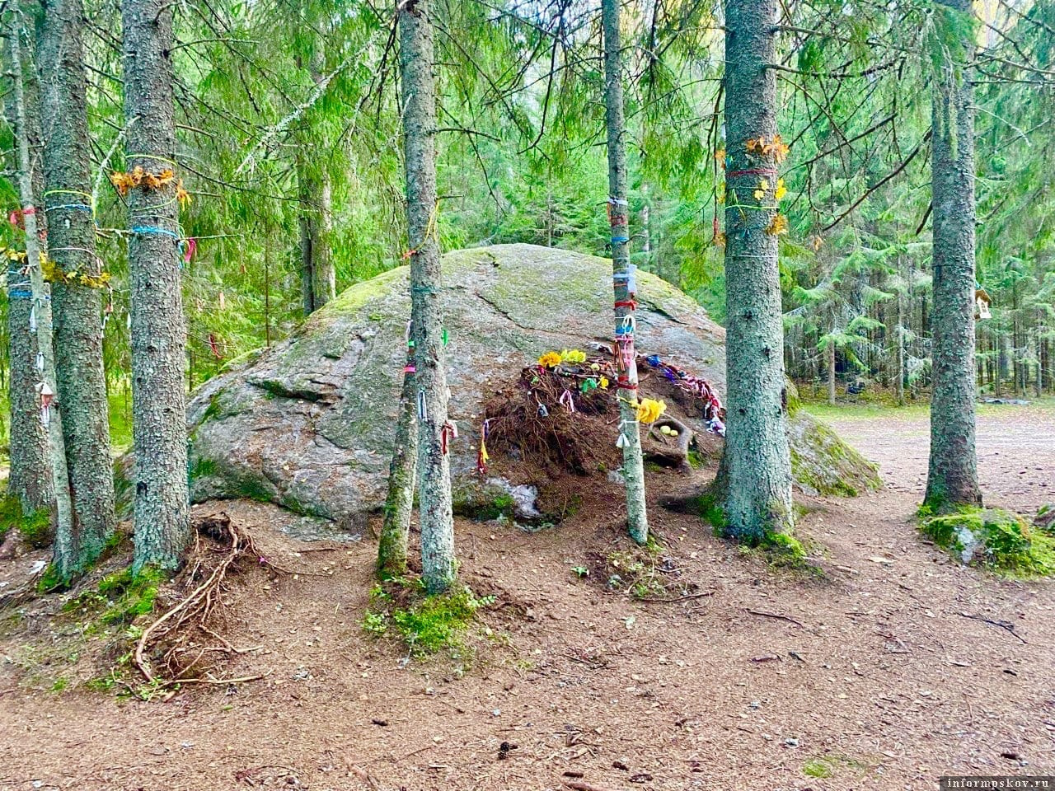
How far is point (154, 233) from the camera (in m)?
3.937
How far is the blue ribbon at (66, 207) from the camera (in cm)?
440.4
